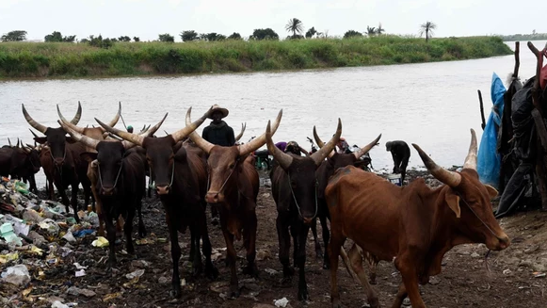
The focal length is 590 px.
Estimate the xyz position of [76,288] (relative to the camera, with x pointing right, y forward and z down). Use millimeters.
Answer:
(-2421, 7241, 1657)

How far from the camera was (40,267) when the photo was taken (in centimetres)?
791

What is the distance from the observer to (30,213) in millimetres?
9900

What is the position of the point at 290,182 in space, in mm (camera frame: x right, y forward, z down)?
(193, 6705, 322)

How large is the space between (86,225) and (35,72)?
34.9 metres

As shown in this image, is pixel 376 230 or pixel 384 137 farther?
pixel 384 137

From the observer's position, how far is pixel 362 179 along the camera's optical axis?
6177 mm

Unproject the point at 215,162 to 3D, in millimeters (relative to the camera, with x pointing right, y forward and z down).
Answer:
(-672, 6782, 98)

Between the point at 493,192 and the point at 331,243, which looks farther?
the point at 331,243

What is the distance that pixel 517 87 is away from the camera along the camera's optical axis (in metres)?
10.4

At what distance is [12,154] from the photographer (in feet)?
45.8

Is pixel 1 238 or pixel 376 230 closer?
pixel 376 230

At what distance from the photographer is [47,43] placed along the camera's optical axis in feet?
153

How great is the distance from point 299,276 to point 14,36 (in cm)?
7529

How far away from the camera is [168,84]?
37630 mm

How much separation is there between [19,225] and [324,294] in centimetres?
497

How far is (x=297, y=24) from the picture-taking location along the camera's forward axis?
251 ft

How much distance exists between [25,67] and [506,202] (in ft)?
126

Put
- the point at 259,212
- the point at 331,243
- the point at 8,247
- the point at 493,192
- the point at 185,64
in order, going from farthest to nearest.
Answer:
the point at 185,64 → the point at 259,212 → the point at 8,247 → the point at 331,243 → the point at 493,192

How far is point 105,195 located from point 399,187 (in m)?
4.11

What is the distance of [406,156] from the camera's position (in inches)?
521

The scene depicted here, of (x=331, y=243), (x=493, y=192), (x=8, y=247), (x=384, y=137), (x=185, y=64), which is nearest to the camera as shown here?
(x=493, y=192)

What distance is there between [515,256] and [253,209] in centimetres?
391
